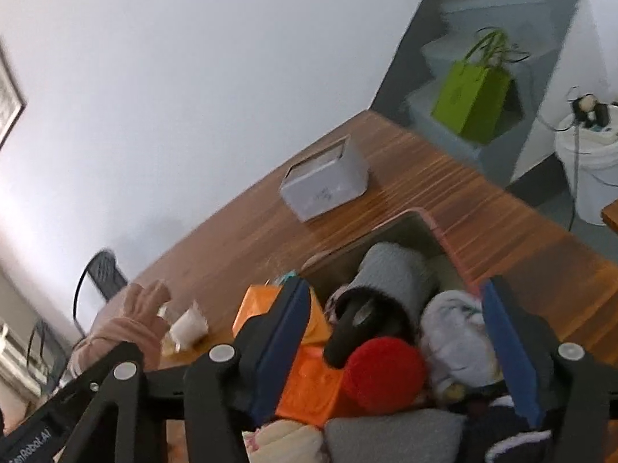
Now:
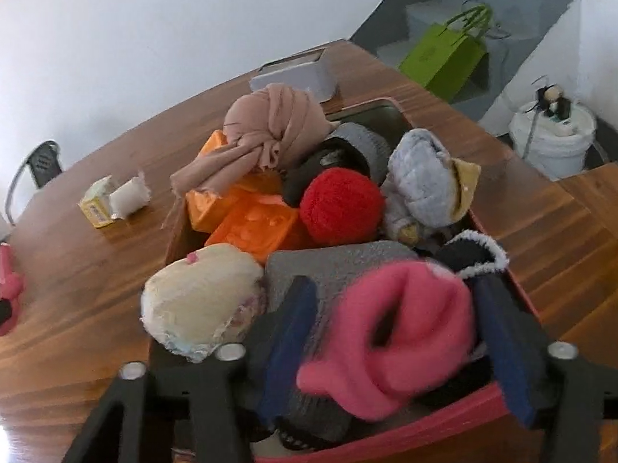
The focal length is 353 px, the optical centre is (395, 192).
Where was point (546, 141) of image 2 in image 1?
[593, 155]
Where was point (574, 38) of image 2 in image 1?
[592, 38]
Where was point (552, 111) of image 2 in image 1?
[591, 121]
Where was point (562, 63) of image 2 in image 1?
[587, 67]
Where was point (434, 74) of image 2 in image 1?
[467, 115]
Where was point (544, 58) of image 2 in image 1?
[569, 67]
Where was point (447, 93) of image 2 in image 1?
[485, 130]
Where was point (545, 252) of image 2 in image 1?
[606, 350]
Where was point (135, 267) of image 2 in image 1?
hidden
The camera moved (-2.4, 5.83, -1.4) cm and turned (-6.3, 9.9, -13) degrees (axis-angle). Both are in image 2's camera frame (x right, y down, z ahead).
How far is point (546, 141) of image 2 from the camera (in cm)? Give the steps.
Same point in image 1: (593, 155)
Lens distortion: too large to triangulate
Depth: about 103.2 cm
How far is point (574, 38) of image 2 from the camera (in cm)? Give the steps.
Same point in image 1: (592, 38)
Lens distortion: too large to triangulate
Depth: about 114.0 cm
